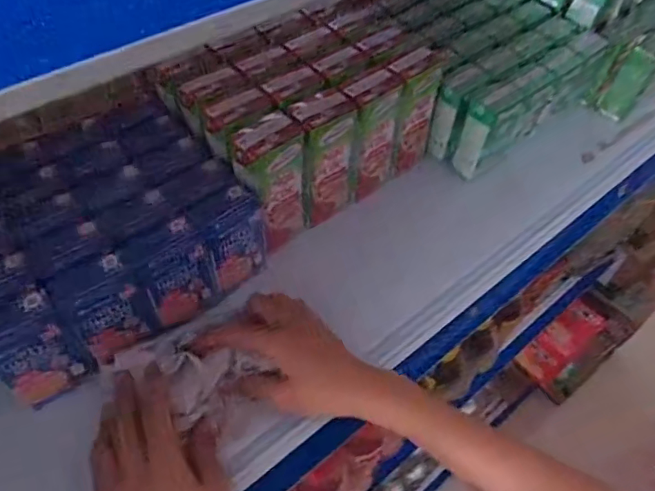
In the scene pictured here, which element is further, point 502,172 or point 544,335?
point 544,335

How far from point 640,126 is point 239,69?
0.490 m

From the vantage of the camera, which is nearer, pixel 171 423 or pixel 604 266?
pixel 171 423

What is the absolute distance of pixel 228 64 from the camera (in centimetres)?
45.9

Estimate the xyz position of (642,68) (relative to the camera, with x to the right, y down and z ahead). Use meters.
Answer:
(0.337, -0.190, 0.550)

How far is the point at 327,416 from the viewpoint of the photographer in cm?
36.5

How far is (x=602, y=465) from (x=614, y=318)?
0.501m

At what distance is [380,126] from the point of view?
455mm

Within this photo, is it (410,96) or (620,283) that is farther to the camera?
(620,283)

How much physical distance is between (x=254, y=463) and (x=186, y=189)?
21.3 centimetres

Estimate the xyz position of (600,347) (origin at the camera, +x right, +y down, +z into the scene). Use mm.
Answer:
(645, 241, 1215)

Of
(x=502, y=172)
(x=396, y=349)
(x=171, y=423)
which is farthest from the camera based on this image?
(x=502, y=172)

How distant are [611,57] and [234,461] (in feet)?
1.833

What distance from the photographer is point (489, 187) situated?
21.93 inches

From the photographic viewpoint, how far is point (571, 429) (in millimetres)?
1385

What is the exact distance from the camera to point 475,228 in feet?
1.901

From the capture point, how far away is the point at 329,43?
480 mm

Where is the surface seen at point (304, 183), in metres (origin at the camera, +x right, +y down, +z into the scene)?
(-0.020, -0.052, 0.433)

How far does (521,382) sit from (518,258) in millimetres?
908

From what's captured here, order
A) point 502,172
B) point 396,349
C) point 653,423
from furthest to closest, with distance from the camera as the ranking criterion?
point 653,423, point 502,172, point 396,349

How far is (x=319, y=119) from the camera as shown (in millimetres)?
400

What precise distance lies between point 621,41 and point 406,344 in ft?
1.363

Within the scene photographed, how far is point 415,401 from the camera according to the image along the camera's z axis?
0.370 metres
